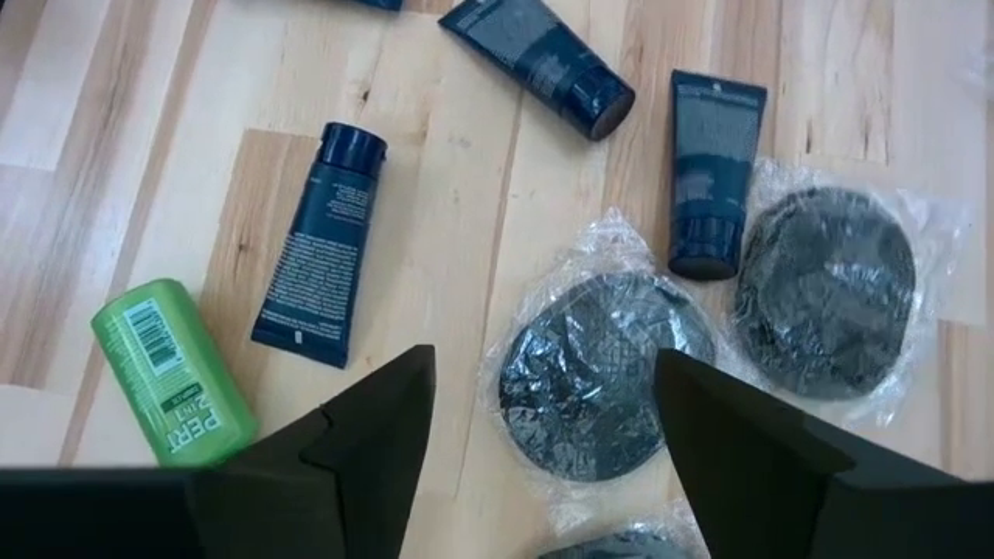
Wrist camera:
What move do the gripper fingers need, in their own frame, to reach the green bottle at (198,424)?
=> left 12.9 cm, down 6.6 cm and forward 7.0 cm
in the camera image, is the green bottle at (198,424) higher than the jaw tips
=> no
